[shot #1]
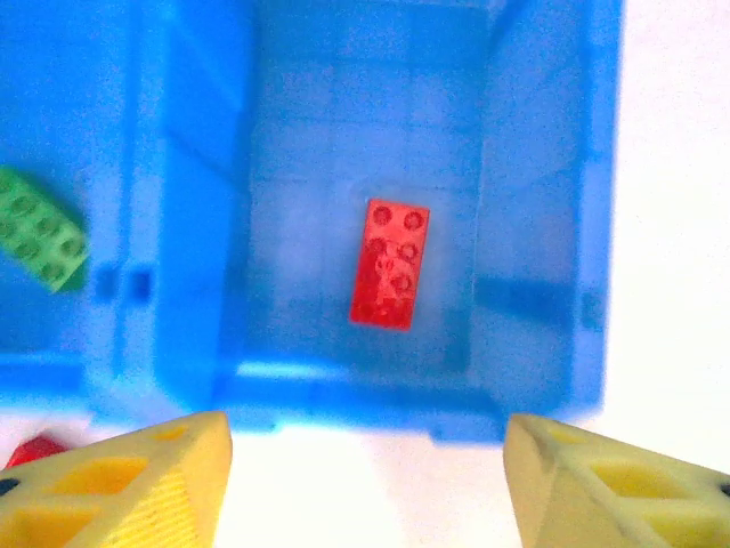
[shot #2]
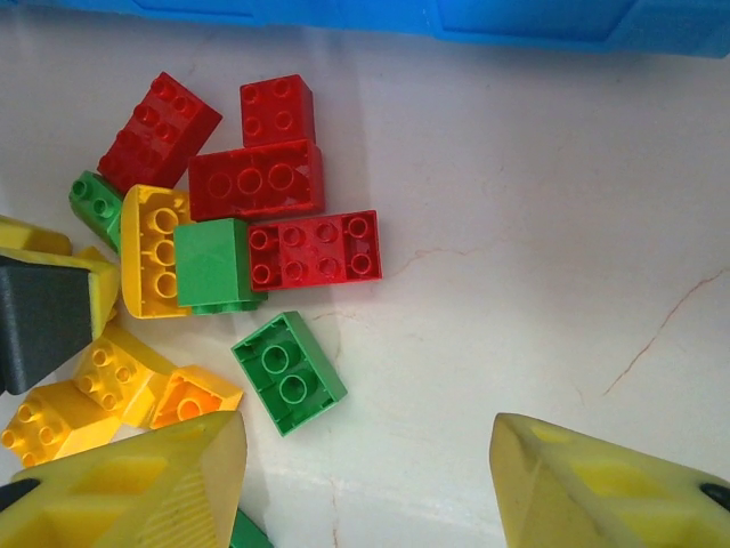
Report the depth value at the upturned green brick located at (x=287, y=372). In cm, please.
Around 21.4 centimetres.
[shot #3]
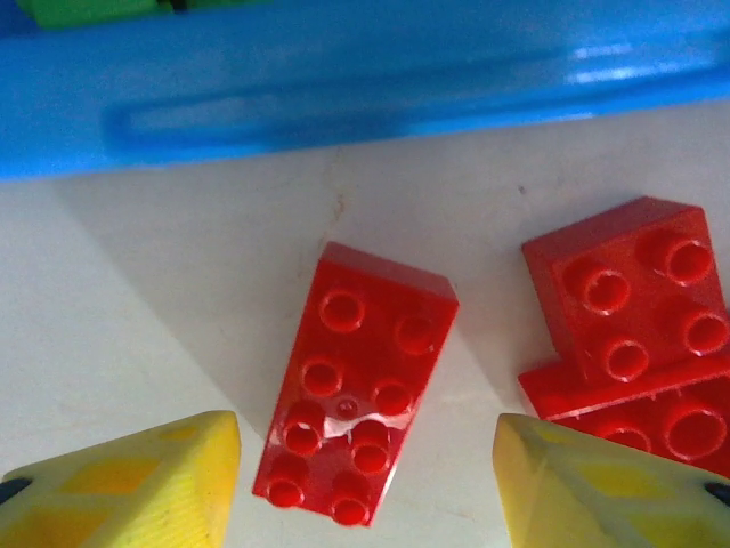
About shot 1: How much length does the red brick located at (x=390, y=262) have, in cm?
6.4 centimetres or so.
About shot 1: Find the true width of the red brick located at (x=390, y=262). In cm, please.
3.1 centimetres
